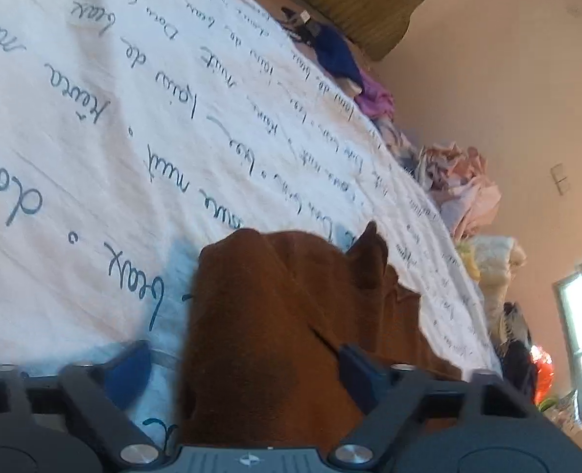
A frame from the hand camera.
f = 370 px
<question>Is the spot at x=60, y=316 nearer to the camera than the brown sweater at x=278, y=317, or the other way round?</question>
<answer>The spot at x=60, y=316</answer>
<question>Depth comparison between the spot at x=501, y=128 and the spot at x=53, y=155: which is farther?</question>
<answer>The spot at x=501, y=128</answer>
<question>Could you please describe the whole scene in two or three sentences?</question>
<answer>A brown garment lies on a white fabric surface printed with dark cursive lettering, seen at a tilted angle. More crumpled fabrics, including pink and purple ones, are along the far edge of the surface, with a beige area and a small orange-red glow beyond. Dark, blurry gripper parts are visible along the bottom of the photo.</answer>
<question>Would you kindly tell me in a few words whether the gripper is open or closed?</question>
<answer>It is open.</answer>
<question>Along the viewing direction, how far away is the spot at x=348, y=331 in centimeters?</question>
<answer>Approx. 27.6cm</answer>
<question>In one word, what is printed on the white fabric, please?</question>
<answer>Writing</answer>
